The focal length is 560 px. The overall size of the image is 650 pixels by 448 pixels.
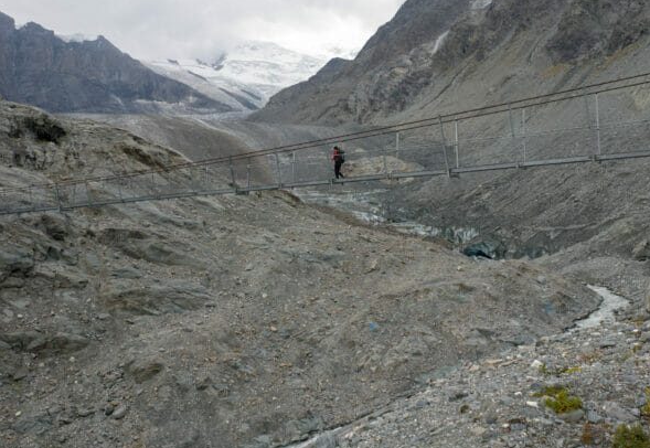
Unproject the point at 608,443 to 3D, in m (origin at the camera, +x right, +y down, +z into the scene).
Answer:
(3.34, 2.55, 6.79)

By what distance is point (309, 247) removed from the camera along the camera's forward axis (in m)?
22.0

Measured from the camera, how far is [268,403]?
14920mm

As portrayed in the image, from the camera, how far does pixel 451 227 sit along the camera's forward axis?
4079 cm

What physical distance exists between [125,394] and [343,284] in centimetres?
851

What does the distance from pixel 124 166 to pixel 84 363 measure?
36.8ft

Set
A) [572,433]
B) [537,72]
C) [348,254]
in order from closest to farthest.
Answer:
1. [572,433]
2. [348,254]
3. [537,72]

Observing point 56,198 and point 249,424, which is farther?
point 56,198

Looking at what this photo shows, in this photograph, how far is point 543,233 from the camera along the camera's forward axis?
1359 inches

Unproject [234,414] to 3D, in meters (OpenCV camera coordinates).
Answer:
(-2.22, 4.66, 14.42)

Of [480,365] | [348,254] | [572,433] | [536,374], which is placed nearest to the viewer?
[572,433]

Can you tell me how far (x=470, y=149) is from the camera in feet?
193

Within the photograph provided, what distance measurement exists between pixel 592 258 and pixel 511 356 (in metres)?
17.7

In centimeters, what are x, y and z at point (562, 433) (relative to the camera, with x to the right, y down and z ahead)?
(301, 262, 731)

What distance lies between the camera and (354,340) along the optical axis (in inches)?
665

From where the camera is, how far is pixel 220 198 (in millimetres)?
24406

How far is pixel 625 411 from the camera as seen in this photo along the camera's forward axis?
7405mm

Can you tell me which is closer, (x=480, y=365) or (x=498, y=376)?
(x=498, y=376)

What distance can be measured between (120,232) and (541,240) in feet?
81.8

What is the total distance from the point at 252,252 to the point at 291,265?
5.33ft

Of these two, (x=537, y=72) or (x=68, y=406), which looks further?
(x=537, y=72)

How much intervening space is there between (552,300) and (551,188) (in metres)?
19.5

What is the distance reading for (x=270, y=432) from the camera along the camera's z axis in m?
14.3
